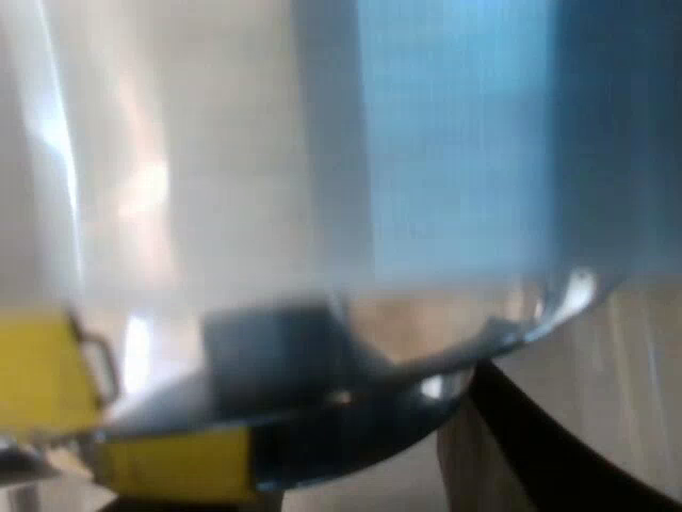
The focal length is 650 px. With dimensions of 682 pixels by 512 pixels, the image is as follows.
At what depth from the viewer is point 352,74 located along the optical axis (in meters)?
0.18

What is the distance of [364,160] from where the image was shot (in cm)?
18.1
